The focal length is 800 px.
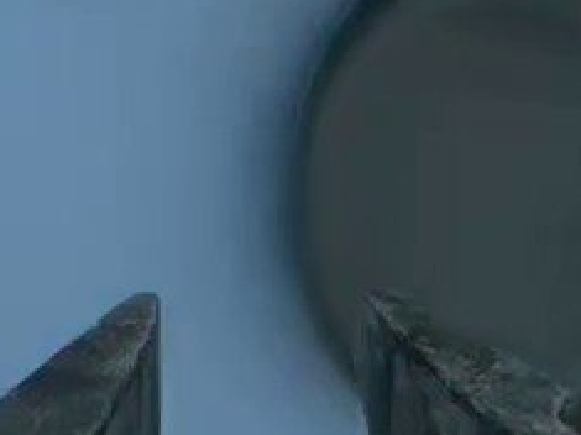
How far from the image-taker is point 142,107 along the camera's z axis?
264 millimetres

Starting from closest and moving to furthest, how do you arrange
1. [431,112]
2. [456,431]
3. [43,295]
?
[456,431] → [43,295] → [431,112]

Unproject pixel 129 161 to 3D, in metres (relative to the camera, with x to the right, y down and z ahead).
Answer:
(-0.054, -0.019, 0.265)

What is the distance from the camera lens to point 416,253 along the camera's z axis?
0.990 ft

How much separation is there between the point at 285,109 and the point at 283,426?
115mm

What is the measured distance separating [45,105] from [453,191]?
152 mm

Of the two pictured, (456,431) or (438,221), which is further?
(438,221)

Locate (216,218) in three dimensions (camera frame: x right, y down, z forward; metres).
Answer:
(-0.027, 0.000, 0.278)

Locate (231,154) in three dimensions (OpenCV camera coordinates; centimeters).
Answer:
(-2.1, -2.2, 27.8)

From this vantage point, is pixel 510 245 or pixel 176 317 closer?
pixel 176 317

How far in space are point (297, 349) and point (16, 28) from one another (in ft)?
0.49

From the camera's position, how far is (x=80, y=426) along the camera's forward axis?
0.215ft

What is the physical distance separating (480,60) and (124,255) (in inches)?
5.90

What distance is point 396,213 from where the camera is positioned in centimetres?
29.7

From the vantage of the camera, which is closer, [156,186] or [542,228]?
[156,186]

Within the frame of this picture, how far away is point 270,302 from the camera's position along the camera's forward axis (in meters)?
0.29

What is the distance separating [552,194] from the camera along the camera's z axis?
0.32 metres

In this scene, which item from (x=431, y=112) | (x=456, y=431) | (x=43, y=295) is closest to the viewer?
(x=456, y=431)

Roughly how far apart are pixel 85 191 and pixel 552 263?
183 mm

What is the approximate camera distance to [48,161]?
10.02 inches

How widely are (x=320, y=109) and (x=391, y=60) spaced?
3.4 centimetres

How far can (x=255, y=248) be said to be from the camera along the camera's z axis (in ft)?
0.93

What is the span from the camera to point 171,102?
268 millimetres
